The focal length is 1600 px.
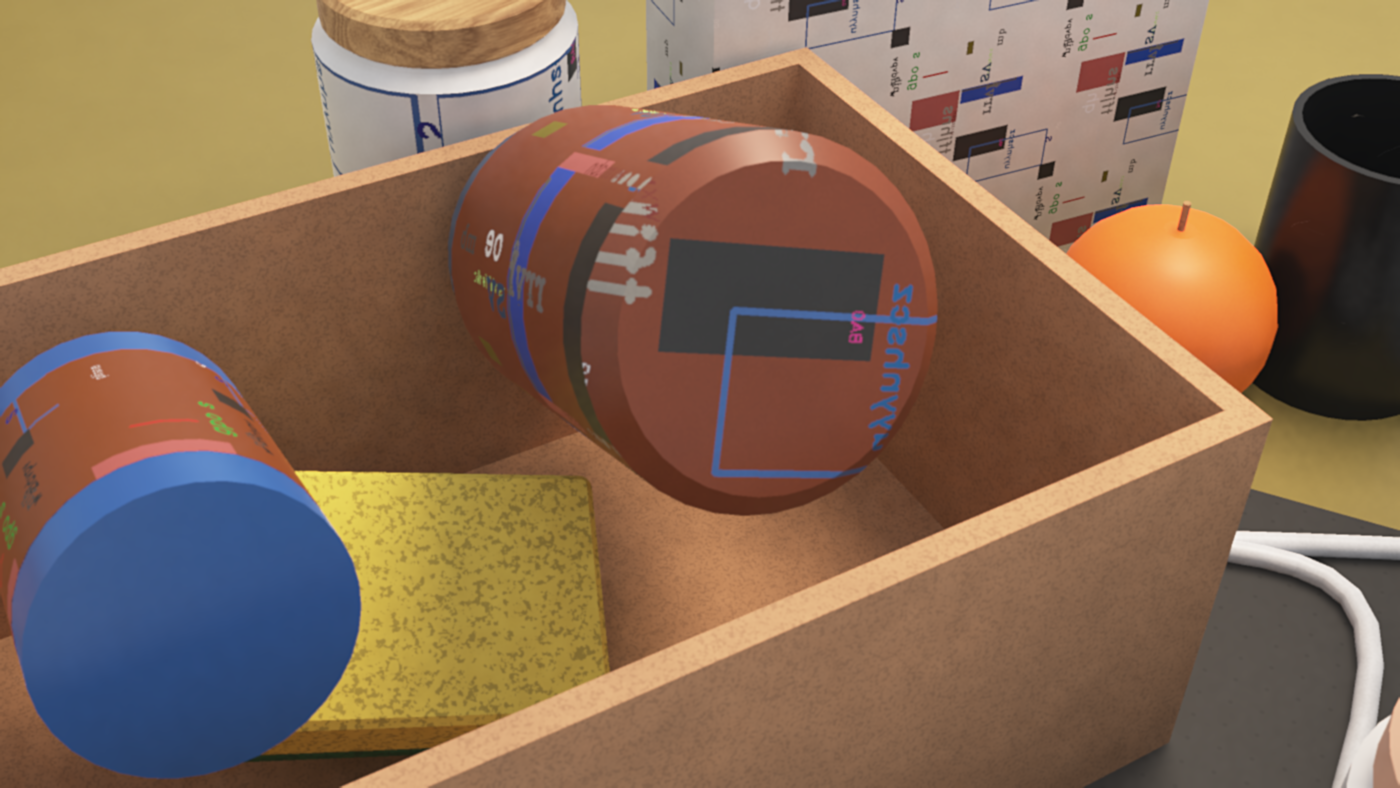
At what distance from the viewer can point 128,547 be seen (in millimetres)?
294

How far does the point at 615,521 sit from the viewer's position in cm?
50.5

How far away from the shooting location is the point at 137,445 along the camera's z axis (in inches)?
12.21

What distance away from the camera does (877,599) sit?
328mm

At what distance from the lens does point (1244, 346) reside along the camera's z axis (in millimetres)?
508

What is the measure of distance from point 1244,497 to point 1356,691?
0.108 metres

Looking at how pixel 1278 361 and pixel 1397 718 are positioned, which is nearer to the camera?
pixel 1397 718

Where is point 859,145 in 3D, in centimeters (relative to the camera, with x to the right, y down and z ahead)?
(4.7, -7.4, 47.5)

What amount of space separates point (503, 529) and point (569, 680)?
4.4 cm

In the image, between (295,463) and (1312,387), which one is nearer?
(295,463)

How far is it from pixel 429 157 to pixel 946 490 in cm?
18.6

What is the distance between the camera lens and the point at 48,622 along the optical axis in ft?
0.955

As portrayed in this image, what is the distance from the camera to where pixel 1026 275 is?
0.422m

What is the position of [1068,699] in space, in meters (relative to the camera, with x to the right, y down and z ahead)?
(0.092, 0.076, 0.399)

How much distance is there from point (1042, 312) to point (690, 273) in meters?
0.126

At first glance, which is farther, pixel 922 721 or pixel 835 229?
pixel 922 721

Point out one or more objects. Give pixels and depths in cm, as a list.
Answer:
- mug (1337, 252): 51.3 cm
- bottle (163, 561): 29.8 cm

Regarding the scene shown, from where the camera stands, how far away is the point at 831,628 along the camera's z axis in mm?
326
